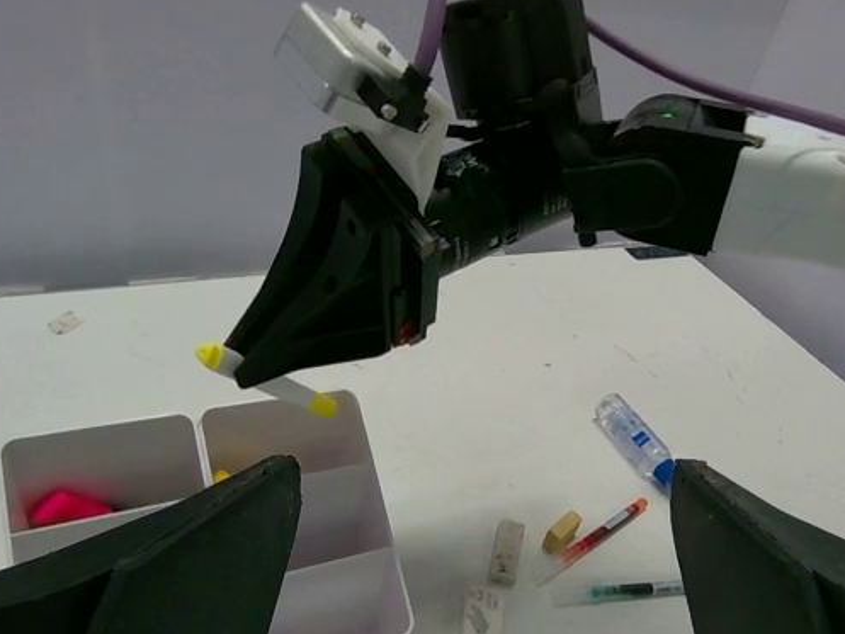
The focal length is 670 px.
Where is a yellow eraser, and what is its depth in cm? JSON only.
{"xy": [558, 536], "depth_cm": 53.3}
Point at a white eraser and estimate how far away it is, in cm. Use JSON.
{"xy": [482, 611], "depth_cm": 47.4}
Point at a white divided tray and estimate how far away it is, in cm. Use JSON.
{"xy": [342, 619], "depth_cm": 43.4}
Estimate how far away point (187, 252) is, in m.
0.72
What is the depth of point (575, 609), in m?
0.51
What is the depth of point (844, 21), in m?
0.83
